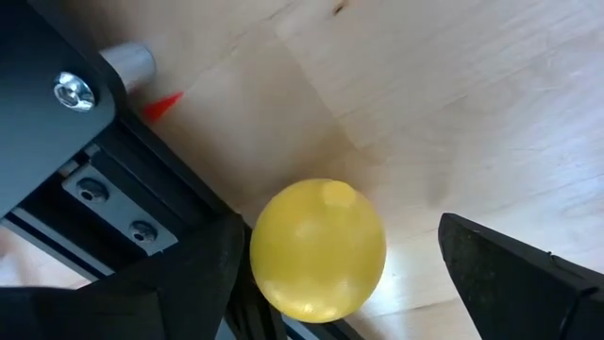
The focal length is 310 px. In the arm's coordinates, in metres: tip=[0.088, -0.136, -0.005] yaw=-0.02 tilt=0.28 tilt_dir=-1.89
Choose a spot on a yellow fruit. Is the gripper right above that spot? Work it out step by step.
Yellow fruit: pixel (317, 249)
Going straight down, the gripper lands at: (333, 226)
Offset right in the picture ≈ -0.004 m
Offset up in the picture ≈ 0.012 m, ignoring height (the point only appears below the landing spot because of the viewpoint)
Picture right, in the arm's axes = (cos(yaw), sin(yaw)) = (cos(-0.02), sin(-0.02)) = (1.000, -0.020)
Picture up, in the arm's axes = (-sin(yaw), cos(yaw)) = (0.020, 1.000)
Move = offset right * picture right + offset up * picture up = -0.004 * (1.000, -0.020) + 0.012 * (0.020, 1.000) = (-0.004, 0.012) m
Target = tip + move = (0.088, -0.136) + (-0.004, 0.012) = (0.084, -0.124) m
Length of the move = sqrt((-0.004)^2 + 0.012^2) = 0.013 m
Lined up (within 0.02 m)? 0.013 < 0.02, so yes
